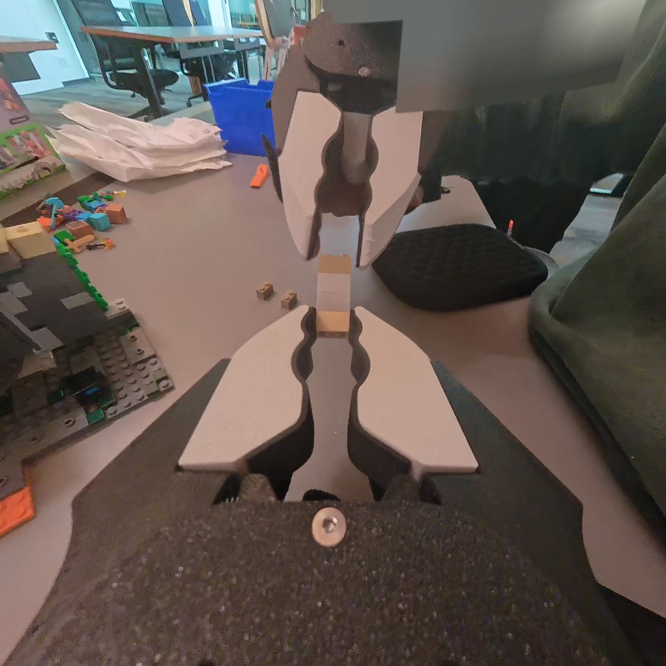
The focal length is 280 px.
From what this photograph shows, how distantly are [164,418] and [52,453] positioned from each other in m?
0.162

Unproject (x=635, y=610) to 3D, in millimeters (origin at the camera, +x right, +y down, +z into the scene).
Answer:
(131, 120, 122)

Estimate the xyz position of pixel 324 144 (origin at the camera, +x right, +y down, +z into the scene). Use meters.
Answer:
(-0.004, -0.098, 0.147)

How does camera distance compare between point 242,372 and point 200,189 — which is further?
point 200,189

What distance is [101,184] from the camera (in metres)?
0.425

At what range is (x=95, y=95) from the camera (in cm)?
372.9

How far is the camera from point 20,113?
15.44 inches

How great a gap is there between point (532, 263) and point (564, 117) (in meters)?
0.127

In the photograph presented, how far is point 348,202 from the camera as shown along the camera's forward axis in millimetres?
204

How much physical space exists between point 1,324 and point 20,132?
0.409 metres

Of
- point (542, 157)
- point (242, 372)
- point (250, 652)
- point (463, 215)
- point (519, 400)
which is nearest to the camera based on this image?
point (250, 652)

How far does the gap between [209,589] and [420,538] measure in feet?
0.110

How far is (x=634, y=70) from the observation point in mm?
212

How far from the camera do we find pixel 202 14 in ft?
12.858

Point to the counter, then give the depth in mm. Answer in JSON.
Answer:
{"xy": [201, 257], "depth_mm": 309}

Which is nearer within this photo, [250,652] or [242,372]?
[250,652]

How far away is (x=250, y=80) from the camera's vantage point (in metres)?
4.202

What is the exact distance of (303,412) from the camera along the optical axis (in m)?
0.075
